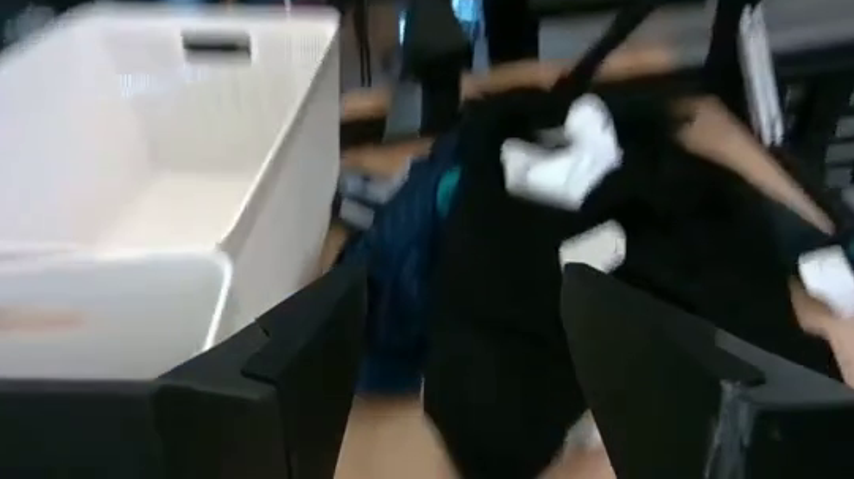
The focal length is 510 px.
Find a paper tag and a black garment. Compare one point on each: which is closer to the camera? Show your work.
Paper tag: at (829, 279), depth ≈ 44.0 cm
Black garment: at (502, 394), depth ≈ 37.0 cm
Compare the depths: 37.0 < 44.0
Closer to the camera: black garment
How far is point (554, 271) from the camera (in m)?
0.438
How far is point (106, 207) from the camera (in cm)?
60.9
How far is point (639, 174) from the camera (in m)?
0.492
